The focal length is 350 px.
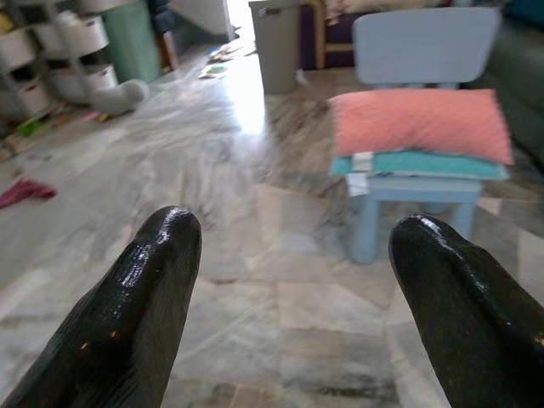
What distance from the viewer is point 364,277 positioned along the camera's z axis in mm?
1036

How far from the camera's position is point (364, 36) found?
3.160 feet

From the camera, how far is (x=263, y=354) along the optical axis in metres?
0.880

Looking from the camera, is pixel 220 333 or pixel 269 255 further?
pixel 269 255

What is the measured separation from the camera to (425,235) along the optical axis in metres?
0.092

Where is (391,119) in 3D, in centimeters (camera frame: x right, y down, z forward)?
(28.5, -20.5, 85.9)

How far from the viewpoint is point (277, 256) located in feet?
3.723

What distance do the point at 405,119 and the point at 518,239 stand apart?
610 millimetres

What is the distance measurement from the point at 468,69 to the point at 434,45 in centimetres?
11.8

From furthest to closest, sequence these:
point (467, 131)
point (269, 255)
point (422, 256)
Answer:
point (269, 255) → point (467, 131) → point (422, 256)

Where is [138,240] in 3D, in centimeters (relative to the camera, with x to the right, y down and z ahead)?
(-3.3, 0.9, 8.3)

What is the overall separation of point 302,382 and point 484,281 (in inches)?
33.95

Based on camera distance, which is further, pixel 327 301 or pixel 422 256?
pixel 327 301

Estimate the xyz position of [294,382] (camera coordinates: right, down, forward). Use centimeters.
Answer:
(4.2, 43.3, 82.4)

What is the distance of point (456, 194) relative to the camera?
0.887m

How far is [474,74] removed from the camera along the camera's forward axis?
3.169 ft

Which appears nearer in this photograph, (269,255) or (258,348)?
(258,348)

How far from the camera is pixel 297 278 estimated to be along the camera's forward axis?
1055 millimetres

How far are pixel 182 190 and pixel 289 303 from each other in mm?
732

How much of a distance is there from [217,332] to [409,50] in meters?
0.942

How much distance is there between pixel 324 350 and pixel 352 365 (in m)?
0.076

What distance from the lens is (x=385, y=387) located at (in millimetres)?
801

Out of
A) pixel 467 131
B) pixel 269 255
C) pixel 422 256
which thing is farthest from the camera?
pixel 269 255
